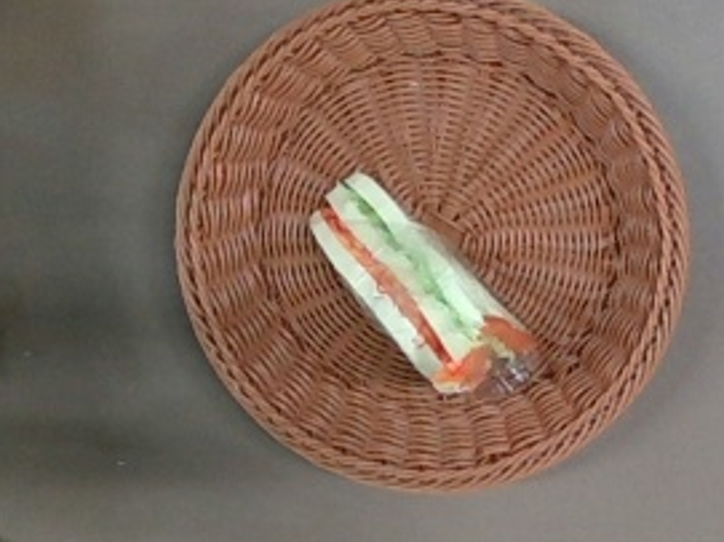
<question>I need to know if the point at 1,238 is closer than 200 centimeters to the camera.</question>
<answer>yes</answer>
<question>Work out how far the point at 158,25 is from the camera's viewpoint. In centimeters, please. Tell me briefly.</question>
<answer>65.2 centimeters.</answer>
<question>At what distance from the camera does the point at 150,28 appear? In centimeters, please. Tell me briefly.</question>
<answer>Around 65.3 centimeters.</answer>
<question>From the point at 158,25, how far is the point at 150,28? In centimeters, please. Tell me briefly.</question>
<answer>Around 0.5 centimeters, point to point.</answer>
<question>how far is it the point at 495,436 to the point at 460,383
In centimeters, please. Tell me briefly.</question>
<answer>9.5 centimeters or so.</answer>
<question>If I'm looking through this camera, how far away is the point at 623,185? In centimeters, please. Tell me briefly.</question>
<answer>Looks like 59.3 centimeters.</answer>
<question>what depth is the point at 581,9 at
In centimeters, please. Tell me briefly.</question>
<answer>Roughly 60.6 centimeters from the viewpoint.</answer>
